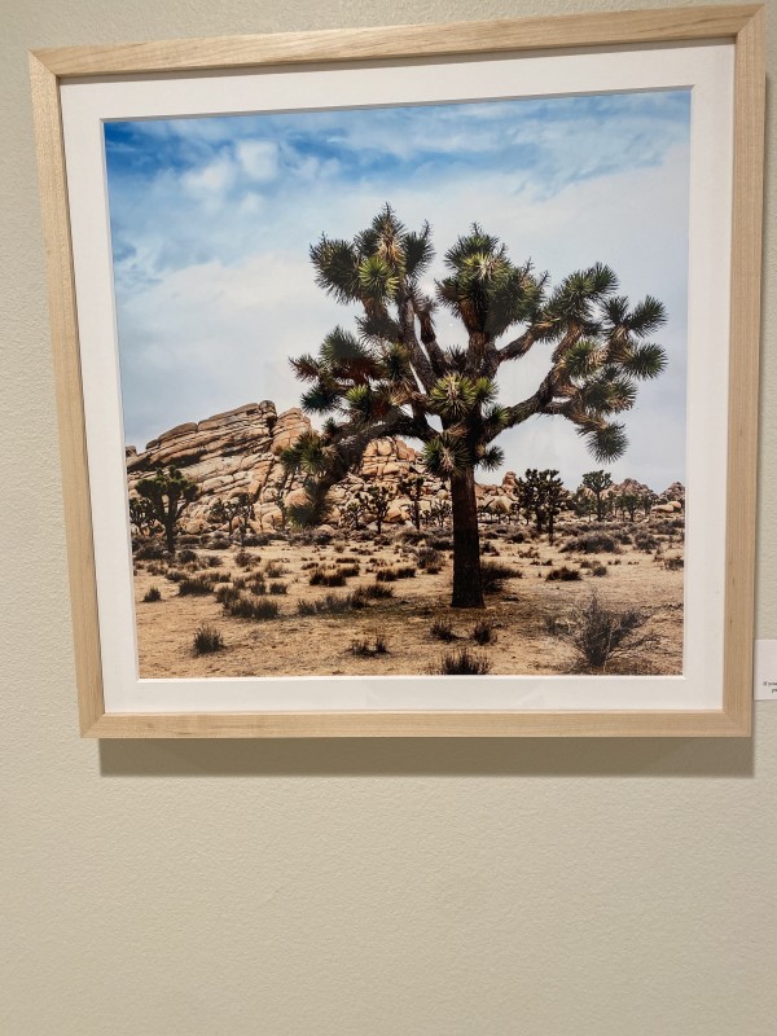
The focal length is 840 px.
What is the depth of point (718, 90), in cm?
54.8
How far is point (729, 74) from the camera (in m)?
0.546
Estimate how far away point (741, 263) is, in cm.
55.5
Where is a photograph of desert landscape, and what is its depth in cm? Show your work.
Pixel: (405, 386)
Opposite edges: (260, 676), (540, 101)
Apparent size = √((540 - 260)² + (676 - 101)²) = 640 px
Actual size ≈ 44.0 cm
Distance = focal length × actual size / apparent size = 840 × 44.0 / 640 = 57.8 cm
